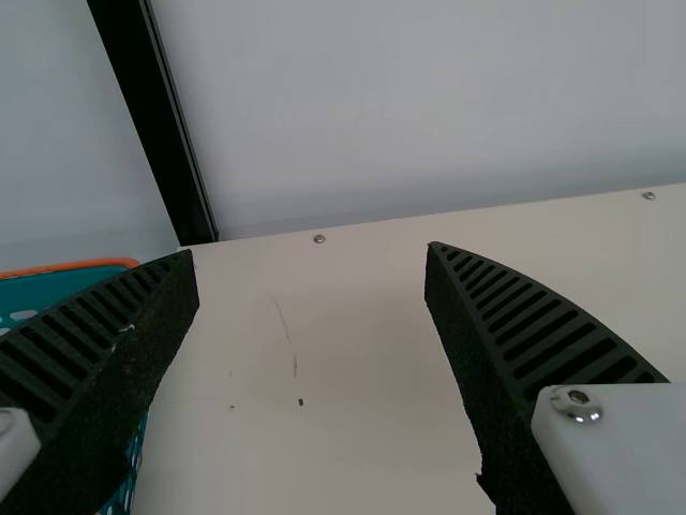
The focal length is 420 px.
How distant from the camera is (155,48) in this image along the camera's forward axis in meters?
0.374

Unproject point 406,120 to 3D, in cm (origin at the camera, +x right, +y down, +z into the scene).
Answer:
(7.5, -15.3, 49.1)

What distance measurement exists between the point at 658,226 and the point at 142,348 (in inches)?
23.31

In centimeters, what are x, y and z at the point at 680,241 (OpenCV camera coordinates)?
(39.4, -1.0, 48.3)

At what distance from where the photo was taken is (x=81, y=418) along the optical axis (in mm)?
76

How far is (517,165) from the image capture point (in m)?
0.554

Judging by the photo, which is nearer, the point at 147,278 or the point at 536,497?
the point at 536,497

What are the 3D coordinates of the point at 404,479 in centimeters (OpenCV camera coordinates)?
(4.6, 17.0, 31.0)

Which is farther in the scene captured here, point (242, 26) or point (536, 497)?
point (242, 26)

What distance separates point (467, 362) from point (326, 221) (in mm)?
470

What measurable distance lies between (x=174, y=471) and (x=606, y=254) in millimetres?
484

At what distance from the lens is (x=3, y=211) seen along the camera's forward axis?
485 mm

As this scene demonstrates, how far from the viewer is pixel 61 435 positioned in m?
0.071

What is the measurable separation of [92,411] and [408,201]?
20.18 inches

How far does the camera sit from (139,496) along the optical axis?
0.997 ft

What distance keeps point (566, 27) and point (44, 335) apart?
54.2cm

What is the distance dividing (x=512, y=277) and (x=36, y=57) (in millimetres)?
479

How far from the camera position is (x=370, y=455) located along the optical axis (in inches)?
12.68

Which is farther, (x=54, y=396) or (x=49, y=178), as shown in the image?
(x=49, y=178)

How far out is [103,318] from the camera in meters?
0.095

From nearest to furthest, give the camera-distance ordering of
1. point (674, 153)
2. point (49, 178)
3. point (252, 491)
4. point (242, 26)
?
point (252, 491)
point (242, 26)
point (49, 178)
point (674, 153)

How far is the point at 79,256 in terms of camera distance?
1.771 ft

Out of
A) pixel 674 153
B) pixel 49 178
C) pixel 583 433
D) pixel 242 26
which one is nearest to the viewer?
pixel 583 433
